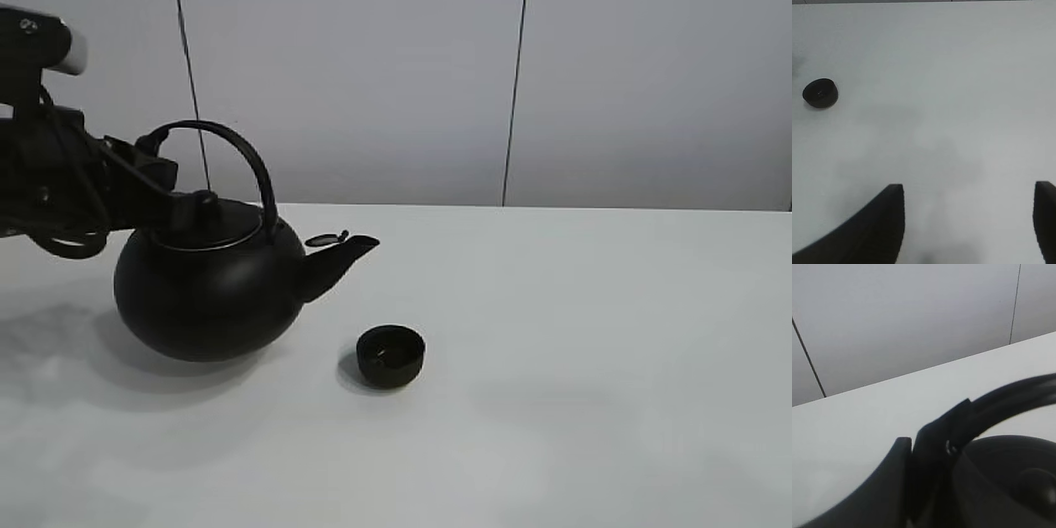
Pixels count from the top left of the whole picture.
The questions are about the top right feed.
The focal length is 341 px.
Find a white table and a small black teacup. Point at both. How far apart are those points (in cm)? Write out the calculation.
White table: pixel (1018, 85), depth ≈ 47.5 cm
Small black teacup: pixel (820, 93), depth ≈ 44.1 cm
Offset in the image plane ≈ 26.0 cm
Depth offset = 47.5 − 44.1 = 3.4 cm
Straight-line distance = √(offset in the image plane² + depth offset²) = √(26.0² + 3.4²) = 26.2 cm
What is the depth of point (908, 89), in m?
0.475
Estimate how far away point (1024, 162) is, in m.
0.403
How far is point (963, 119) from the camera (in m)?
0.443
